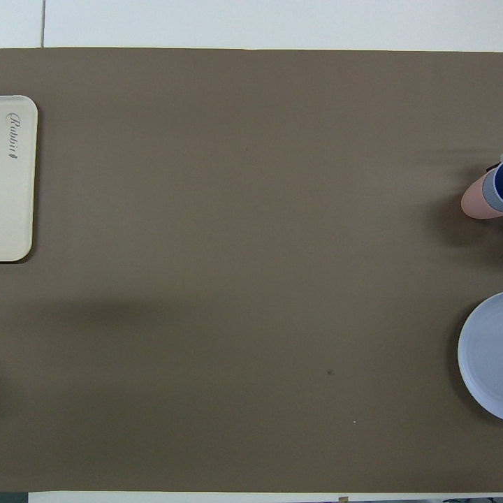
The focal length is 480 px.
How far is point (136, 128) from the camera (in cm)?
88.6
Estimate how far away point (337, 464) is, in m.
0.816
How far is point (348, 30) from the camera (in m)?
0.909
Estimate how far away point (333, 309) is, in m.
0.849
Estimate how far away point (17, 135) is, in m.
0.879
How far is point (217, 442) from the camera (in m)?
0.818
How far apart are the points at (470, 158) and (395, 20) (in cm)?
29.9
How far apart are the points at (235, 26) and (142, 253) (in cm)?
46.6
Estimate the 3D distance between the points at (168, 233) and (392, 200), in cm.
41.4
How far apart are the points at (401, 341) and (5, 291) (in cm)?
70.2
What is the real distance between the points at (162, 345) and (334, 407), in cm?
31.7
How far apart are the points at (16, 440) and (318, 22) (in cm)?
93.0
